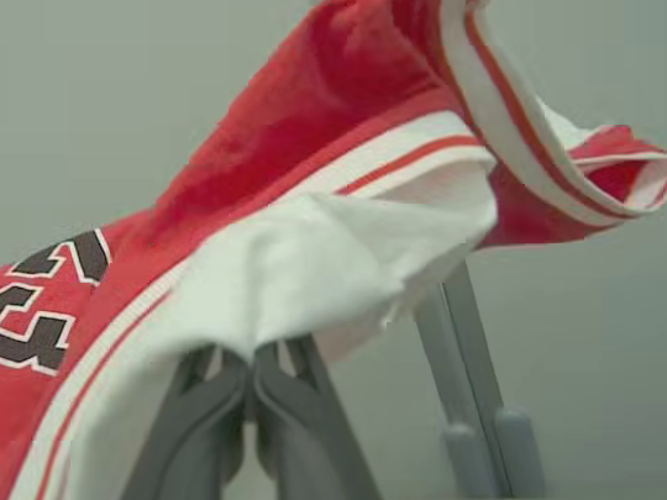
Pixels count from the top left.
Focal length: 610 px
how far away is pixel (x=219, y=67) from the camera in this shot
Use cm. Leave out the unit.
49.2

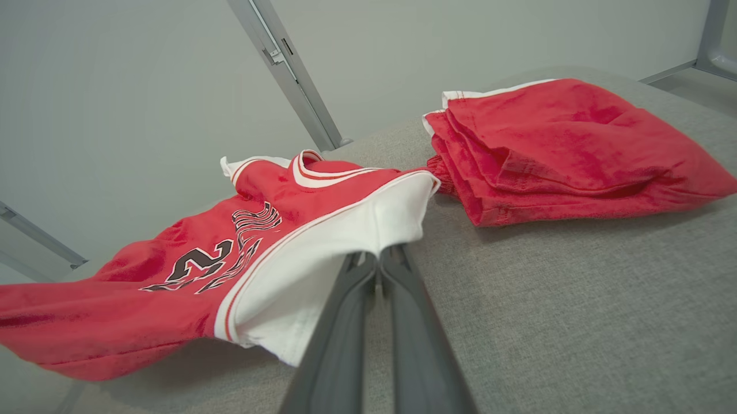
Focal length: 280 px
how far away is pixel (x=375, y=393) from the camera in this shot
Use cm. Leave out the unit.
15.5

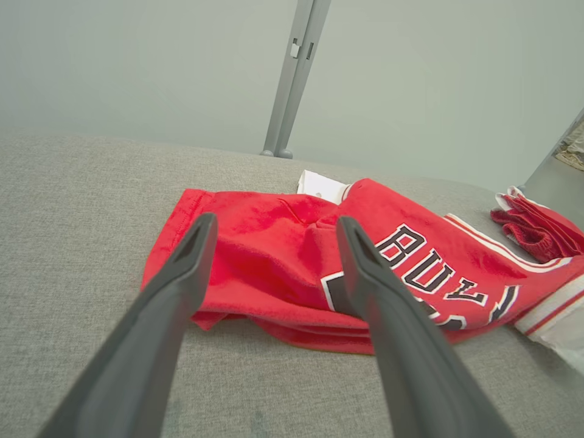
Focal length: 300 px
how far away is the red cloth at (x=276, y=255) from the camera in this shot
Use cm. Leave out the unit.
19.1

